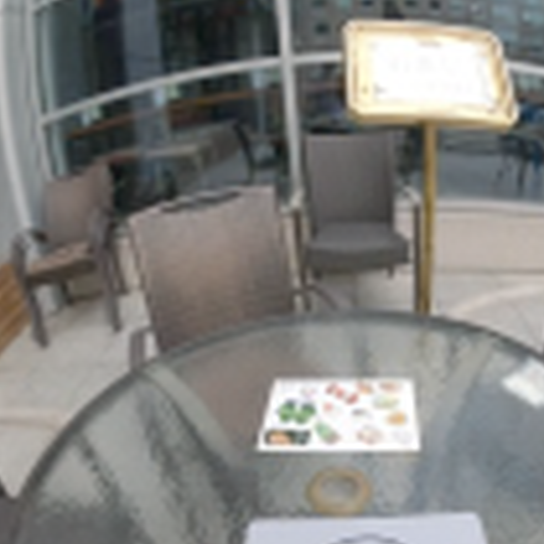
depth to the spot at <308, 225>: 2.69 metres
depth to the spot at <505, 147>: 2.82 metres
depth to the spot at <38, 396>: 2.17 metres
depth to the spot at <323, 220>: 2.63 metres
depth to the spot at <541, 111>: 2.58 metres
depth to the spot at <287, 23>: 2.46 metres
